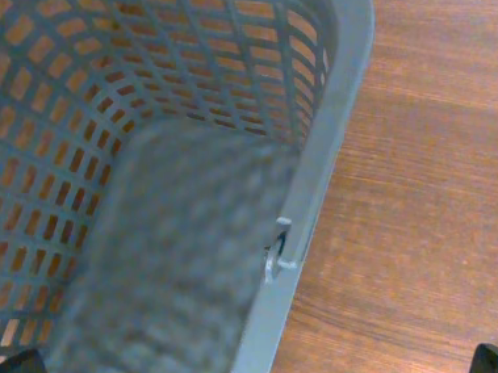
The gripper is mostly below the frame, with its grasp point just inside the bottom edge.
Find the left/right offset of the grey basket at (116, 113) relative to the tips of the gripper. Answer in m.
Something like 0.163 meters left.
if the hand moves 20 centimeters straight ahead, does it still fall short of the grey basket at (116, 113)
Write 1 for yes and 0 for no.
1
